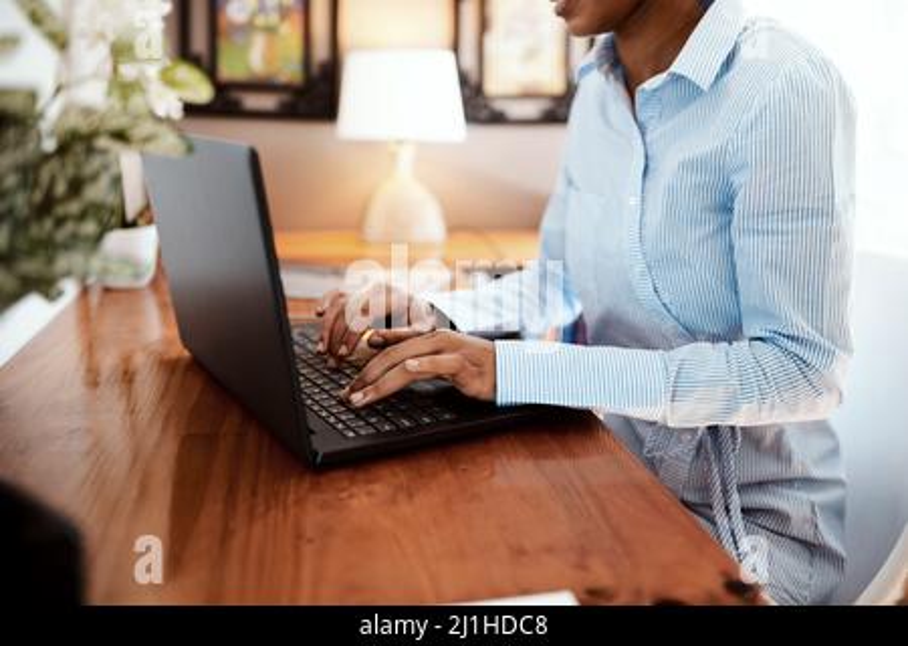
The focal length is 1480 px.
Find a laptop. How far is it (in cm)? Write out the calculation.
Position in the image: (261, 324)
Endpoints: (144, 158), (394, 449)
Apparent span = √((394 − 144)² + (449 − 158)²) = 384 px
Physical span ≈ 38.0 cm
Distance = focal length × physical span ÷ apparent span = 1480 × 38.0 ÷ 384 = 146.5 cm
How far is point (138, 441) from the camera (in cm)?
148.7
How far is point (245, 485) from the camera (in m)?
1.374
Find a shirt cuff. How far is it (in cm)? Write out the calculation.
Position in the image: (582, 378)
Endpoints: (495, 368), (668, 386)
Apparent span = √((668 − 495)² + (386 − 368)²) = 174 px
Physical span ≈ 18.1 cm
Distance = focal length × physical span ÷ apparent span = 1480 × 18.1 ÷ 174 = 154.0 cm
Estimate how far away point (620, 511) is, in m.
1.338
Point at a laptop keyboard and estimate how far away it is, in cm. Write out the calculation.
Position in the image: (350, 416)
Endpoints: (297, 366), (448, 422)
Apparent span = √((448 − 297)² + (422 − 366)²) = 161 px
Physical span ≈ 16.6 cm
Distance = focal length × physical span ÷ apparent span = 1480 × 16.6 ÷ 161 = 152.6 cm
